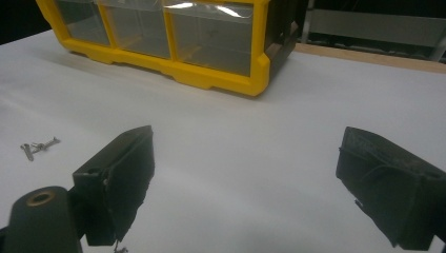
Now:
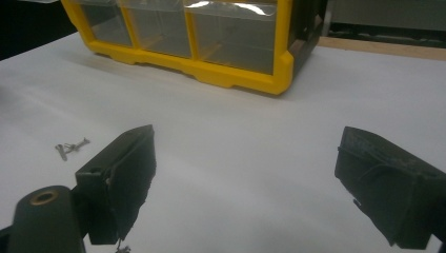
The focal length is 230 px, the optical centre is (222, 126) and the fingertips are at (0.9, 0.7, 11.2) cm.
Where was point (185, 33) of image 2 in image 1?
[164, 33]
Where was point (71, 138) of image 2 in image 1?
[40, 138]
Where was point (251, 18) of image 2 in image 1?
[229, 20]
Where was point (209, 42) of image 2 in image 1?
[189, 44]
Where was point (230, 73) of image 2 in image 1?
[209, 74]
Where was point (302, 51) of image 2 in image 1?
[278, 54]
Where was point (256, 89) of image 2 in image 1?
[234, 90]
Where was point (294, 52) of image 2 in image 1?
[270, 54]
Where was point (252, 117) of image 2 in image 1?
[230, 118]
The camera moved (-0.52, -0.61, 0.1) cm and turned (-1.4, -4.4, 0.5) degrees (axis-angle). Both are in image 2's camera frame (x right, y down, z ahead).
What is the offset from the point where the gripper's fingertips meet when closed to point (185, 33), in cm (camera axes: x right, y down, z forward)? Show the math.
Match in image 1: (164, 33)
Lens distortion: small
Without the rotation = (164, 33) rotated by (1.4, 4.4, -0.5) degrees = (181, 28)
Disparity in y = 28 - 33 = -5 px, too small to triangulate
Estimated depth: about 30.1 cm
Right of the camera = (x - centre x) * depth / focal length = (185 - 222) * 30.1 / 230 = -4.8 cm
Down from the camera = (y - centre y) * depth / focal length = (33 - 126) * 30.1 / 230 = -12.2 cm
Offset = (right, down, depth) - fingertips = (-4.8, -12.2, 30.1) - (0.9, 0.7, 11.2) = (-5.7, -12.9, 18.9) cm
Would the fingertips close on that exact spot? no
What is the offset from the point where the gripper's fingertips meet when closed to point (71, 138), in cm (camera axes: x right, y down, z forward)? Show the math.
Match in image 1: (40, 138)
Lens distortion: small
Without the rotation = (40, 138) rotated by (1.4, 4.4, -0.5) degrees = (67, 133)
Disparity in y = 133 - 138 = -5 px, too small to triangulate
Estimated depth: about 25.9 cm
Right of the camera: about -17.2 cm
Down from the camera: about 1.4 cm
Offset = (right, down, depth) - fingertips = (-17.2, 1.4, 25.9) - (0.9, 0.7, 11.2) = (-18.1, 0.7, 14.7) cm
Would the fingertips close on that exact spot? no
